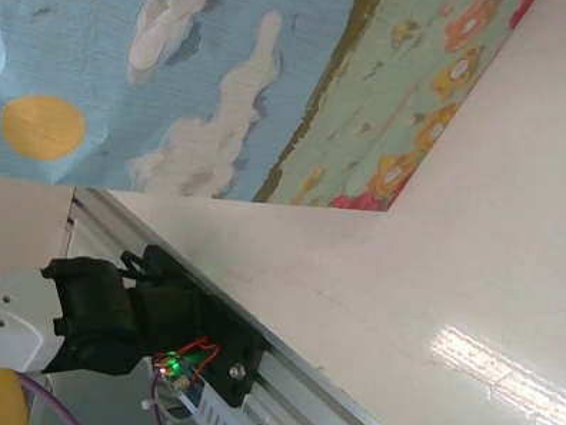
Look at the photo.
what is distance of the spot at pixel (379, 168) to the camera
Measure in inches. approximately 13.5 in
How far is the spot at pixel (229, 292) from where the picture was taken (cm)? approximately 51.2 cm
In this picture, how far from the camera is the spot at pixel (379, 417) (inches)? approximately 15.2 in
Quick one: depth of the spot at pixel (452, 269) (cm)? approximately 35.0 cm
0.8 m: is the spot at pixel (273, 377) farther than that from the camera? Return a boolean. false
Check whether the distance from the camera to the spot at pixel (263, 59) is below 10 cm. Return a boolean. false
